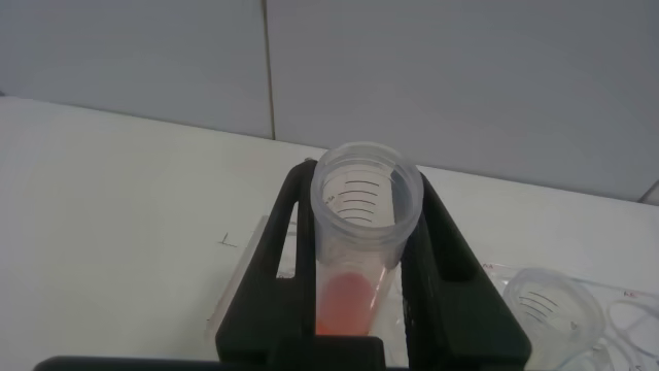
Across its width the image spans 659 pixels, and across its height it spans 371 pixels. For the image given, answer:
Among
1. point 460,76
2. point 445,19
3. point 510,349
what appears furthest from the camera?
point 460,76

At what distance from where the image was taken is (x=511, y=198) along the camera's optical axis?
1.105ft

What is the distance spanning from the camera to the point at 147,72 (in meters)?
0.38

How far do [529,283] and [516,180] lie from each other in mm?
135

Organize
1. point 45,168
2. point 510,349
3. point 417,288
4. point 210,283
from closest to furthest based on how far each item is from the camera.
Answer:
point 510,349 < point 417,288 < point 210,283 < point 45,168

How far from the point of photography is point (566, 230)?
30.7cm

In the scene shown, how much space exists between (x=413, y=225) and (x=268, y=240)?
0.04 m

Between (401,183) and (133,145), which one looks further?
(133,145)

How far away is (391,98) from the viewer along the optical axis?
1.093 ft

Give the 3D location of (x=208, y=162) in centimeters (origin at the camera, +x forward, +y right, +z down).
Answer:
(35.7, -12.7, -2.9)

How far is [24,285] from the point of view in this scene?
0.24m

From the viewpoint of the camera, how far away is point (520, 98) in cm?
30.5

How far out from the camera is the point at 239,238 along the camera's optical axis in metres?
0.28

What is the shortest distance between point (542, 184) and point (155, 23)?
1.435ft

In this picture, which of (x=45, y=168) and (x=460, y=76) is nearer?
(x=460, y=76)

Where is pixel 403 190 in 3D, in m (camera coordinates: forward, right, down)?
(0.114, 0.026, 0.000)

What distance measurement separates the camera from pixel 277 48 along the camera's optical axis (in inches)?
12.86

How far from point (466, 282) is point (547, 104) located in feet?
0.98

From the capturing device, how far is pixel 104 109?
0.43 meters

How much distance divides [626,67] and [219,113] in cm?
38.8

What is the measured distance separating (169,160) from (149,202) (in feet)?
0.21

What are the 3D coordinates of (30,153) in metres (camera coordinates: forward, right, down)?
(0.355, -0.319, -0.039)

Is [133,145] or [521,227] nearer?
[521,227]
